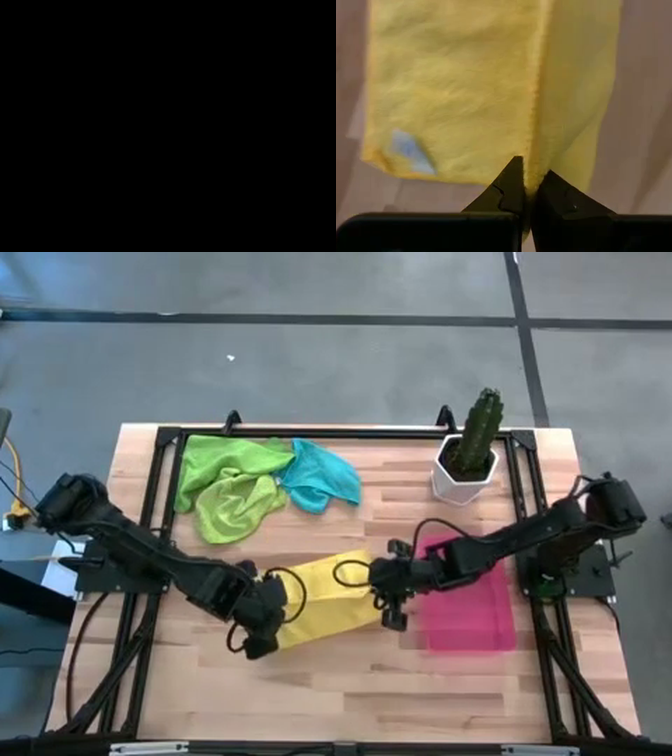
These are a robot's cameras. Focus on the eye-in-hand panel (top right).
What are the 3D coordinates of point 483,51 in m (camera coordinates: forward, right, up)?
(0.167, -0.015, 0.054)

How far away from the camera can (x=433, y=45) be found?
0.544ft

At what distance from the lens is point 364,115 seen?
0.168m

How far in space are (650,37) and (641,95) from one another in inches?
1.77

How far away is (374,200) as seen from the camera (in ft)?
0.574

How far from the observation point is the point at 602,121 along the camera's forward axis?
17.9 cm

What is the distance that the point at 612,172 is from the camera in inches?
7.22

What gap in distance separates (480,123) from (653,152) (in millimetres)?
143

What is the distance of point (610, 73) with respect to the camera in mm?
174

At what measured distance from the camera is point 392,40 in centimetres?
16.4

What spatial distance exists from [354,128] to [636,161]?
0.220m

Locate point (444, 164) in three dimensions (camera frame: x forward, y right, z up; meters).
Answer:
(0.173, -0.045, -0.029)

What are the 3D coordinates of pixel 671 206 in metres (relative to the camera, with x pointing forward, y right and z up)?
(0.190, 0.142, -0.068)

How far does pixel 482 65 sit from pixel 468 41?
2.0 centimetres

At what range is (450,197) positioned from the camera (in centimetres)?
17.7

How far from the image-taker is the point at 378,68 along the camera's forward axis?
16.5 cm

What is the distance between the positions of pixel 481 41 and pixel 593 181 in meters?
0.139
